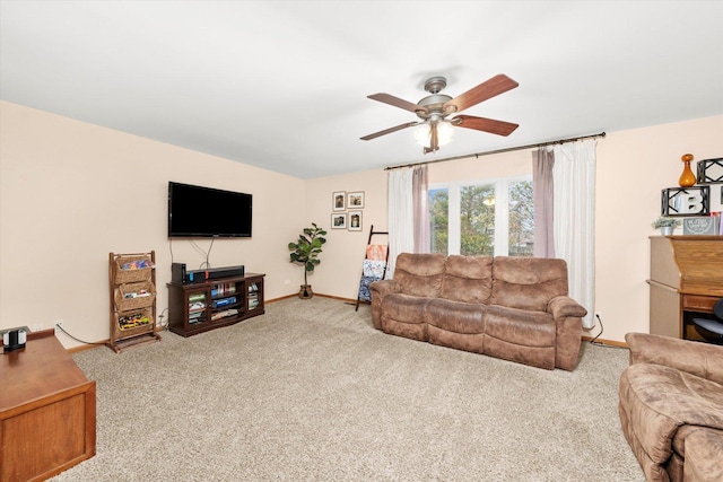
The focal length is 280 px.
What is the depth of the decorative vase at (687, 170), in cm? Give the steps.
Opposite edges: (687, 153), (687, 187)
Real size ≈ 32.5 cm
Apparent size = 187 - 153 = 34 px
Distance = focal length · real size / apparent size = 280 · 32.5 / 34 = 267.6 cm
